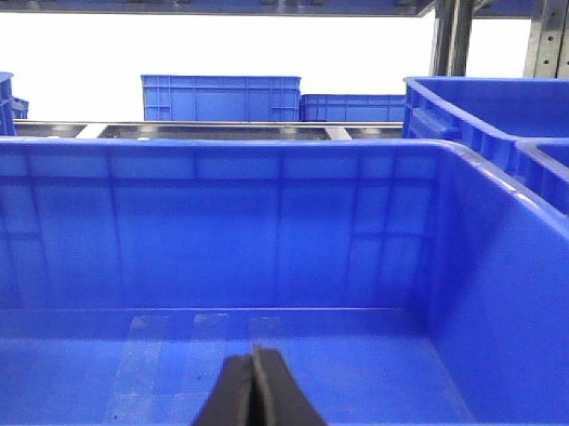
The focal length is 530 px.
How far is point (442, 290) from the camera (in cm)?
43.3
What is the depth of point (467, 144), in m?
0.522
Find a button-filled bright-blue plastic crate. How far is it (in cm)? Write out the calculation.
Pixel: (173, 97)
Opposite edges: (144, 98), (299, 98)
Apparent size = 299 - 144 = 155 px
Actual size ≈ 41.1 cm
Distance from the camera = focal length × actual size / apparent size = 530 × 41.1 / 155 = 140.5 cm
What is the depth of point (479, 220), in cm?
37.0
